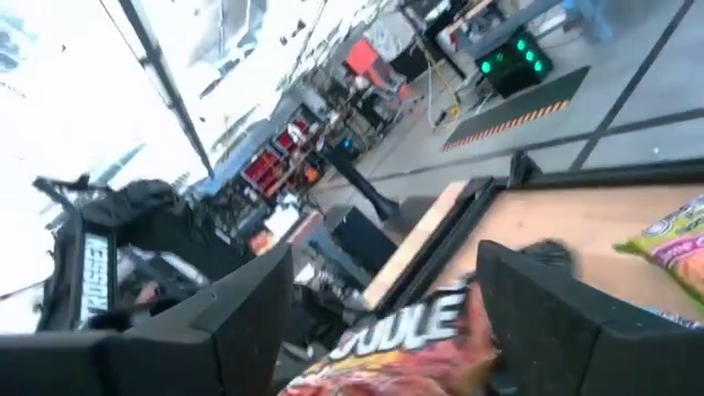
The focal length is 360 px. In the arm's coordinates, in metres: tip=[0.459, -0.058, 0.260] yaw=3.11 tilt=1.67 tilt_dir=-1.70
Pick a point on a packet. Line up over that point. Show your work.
Packet: at (668, 242)
Going straight down, the gripper lands: below the image
Error right in the image ≈ 0.131 m
Error up in the image ≈ 0.178 m
Image right, in the arm's axes = (cos(yaw), sin(yaw)) = (cos(3.11), sin(3.11)) = (-1.000, 0.032)
Image up, in the arm's axes = (-sin(yaw), cos(yaw)) = (-0.032, -1.000)
Move = error right · image right + error up · image up = 0.131 · (-1.000, 0.032) + 0.178 · (-0.032, -1.000) = (-0.137, -0.174) m
Goal = tip + move = (0.459, -0.058) + (-0.137, -0.174) = (0.322, -0.232) m
Length of the move = √((-0.137)² + (-0.174)²) = 0.221 m
Lined up to begin with (within 0.02 m)? 0.221 ≥ 0.02, so no
